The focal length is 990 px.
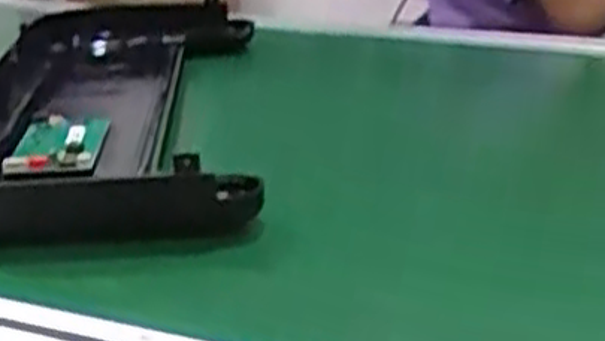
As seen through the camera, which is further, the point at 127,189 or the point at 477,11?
the point at 477,11

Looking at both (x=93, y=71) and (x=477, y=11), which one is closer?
(x=93, y=71)

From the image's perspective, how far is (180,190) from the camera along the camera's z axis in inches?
20.93

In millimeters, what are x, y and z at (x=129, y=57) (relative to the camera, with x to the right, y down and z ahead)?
(-177, -115, 1009)

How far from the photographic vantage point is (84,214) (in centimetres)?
54.9

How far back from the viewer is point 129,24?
3.450 ft

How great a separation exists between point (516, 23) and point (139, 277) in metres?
0.626

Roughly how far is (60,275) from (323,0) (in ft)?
8.027

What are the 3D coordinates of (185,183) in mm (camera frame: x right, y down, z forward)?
(-63, 7, 532)

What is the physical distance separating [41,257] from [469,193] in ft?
1.754

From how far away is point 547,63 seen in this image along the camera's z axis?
0.835 meters

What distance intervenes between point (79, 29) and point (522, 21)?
0.458 meters

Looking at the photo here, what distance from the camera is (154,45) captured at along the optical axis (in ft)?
3.303

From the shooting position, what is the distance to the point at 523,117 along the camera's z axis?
2.891 feet

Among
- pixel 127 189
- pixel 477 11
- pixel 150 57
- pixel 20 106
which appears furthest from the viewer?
pixel 477 11

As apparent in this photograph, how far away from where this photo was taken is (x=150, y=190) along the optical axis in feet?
1.741

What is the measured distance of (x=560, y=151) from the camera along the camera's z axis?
0.880 metres

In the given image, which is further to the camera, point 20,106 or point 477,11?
point 477,11

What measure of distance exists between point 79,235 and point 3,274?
52mm

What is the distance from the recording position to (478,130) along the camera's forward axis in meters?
0.896

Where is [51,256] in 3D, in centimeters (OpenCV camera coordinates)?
(-14.4, 4.9, 56.3)

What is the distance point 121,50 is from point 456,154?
37.0 cm

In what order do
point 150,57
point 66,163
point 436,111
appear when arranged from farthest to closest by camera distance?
point 150,57
point 436,111
point 66,163
